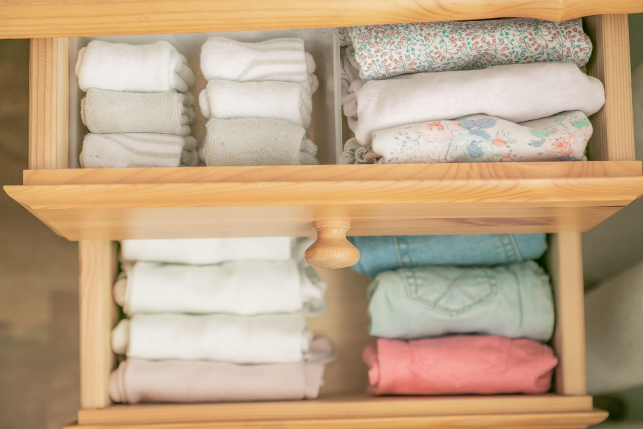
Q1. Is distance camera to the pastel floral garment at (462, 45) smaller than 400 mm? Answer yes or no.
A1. no

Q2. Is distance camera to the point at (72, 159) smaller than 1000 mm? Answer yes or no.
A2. yes

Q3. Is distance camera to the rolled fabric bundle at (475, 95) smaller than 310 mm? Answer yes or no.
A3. no

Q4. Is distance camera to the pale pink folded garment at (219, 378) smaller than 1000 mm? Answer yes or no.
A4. yes

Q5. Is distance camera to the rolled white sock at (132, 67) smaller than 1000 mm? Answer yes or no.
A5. yes

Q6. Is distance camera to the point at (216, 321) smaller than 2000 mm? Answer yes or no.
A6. yes

